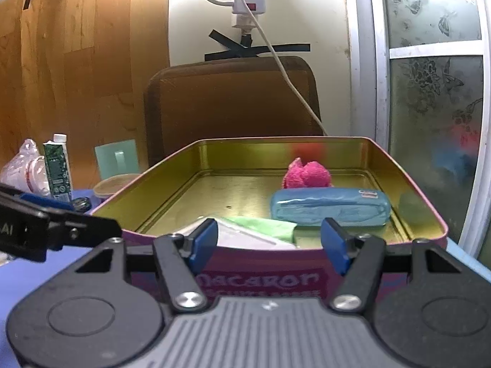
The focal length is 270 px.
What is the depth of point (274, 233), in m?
0.26
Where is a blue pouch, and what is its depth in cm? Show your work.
Location: (328, 208)
Edges: (269, 206), (391, 207)
Apparent size = sqrt((391 - 269)**2 + (207 - 206)**2) = 122 px
Actual size ~ 14.1 cm
Distance from the camera = focal length * actual size / apparent size = 270 * 14.1 / 122 = 31.2 cm
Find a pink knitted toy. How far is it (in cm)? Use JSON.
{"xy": [307, 176], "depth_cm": 34.6}
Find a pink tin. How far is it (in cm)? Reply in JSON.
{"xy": [411, 181], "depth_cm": 24.2}
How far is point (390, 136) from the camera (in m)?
0.56
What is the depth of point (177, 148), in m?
0.53
